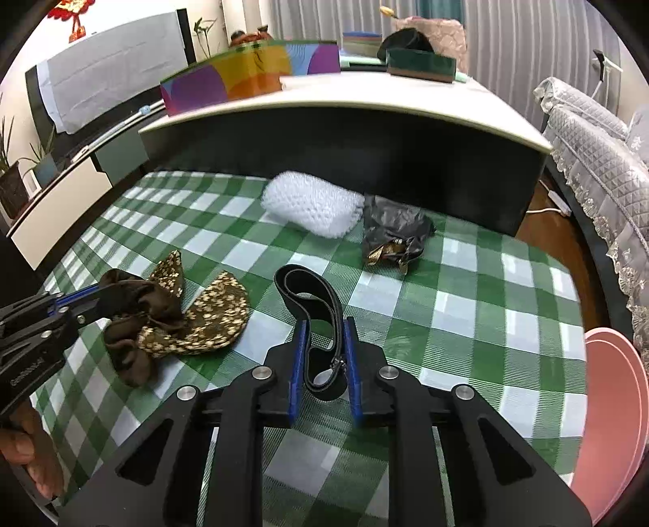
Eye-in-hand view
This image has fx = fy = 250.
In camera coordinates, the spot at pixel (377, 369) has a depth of 8.1 cm.
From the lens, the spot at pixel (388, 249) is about 17.5 cm away.
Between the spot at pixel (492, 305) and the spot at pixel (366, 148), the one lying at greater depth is the spot at pixel (366, 148).
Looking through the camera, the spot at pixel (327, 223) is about 19.3 cm away.
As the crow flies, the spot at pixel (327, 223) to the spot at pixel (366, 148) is 7.9 cm.
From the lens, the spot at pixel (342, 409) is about 12.0 cm away.
